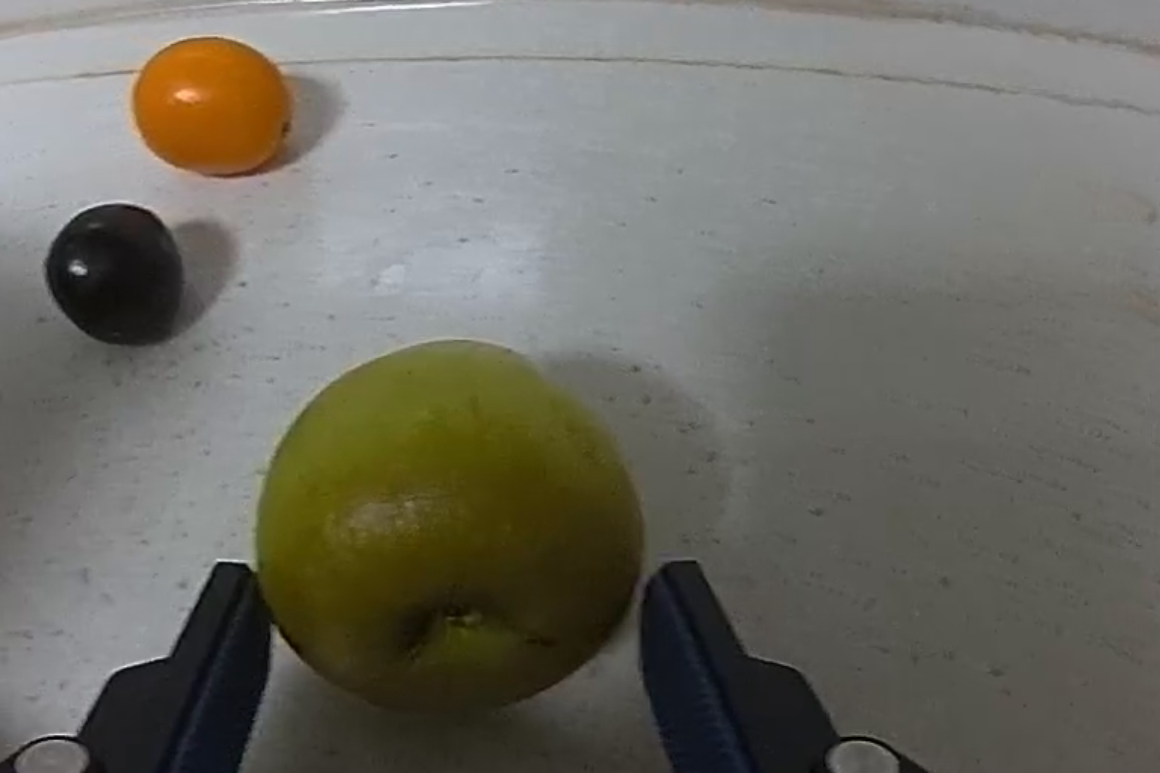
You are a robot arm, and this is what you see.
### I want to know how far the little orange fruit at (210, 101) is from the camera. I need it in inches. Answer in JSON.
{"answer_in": 7.3}

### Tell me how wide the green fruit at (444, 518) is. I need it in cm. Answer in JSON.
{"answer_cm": 4.5}

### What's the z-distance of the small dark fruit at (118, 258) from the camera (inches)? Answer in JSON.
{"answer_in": 6.4}

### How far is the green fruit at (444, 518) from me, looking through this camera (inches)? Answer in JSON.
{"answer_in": 3.8}

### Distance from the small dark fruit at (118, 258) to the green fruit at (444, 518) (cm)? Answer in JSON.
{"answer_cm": 9.5}

